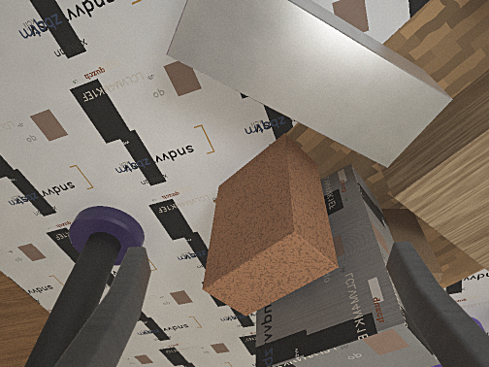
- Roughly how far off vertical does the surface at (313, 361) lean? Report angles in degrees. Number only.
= 90
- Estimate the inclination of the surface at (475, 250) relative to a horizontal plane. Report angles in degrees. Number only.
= 0
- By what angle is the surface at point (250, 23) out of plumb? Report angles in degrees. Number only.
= 90
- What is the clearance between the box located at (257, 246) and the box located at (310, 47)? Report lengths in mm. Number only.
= 41
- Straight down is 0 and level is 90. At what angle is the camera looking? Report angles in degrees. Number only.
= 37
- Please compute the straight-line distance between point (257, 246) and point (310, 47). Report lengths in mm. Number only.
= 150
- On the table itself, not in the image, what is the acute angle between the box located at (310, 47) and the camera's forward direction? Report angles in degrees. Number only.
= 65
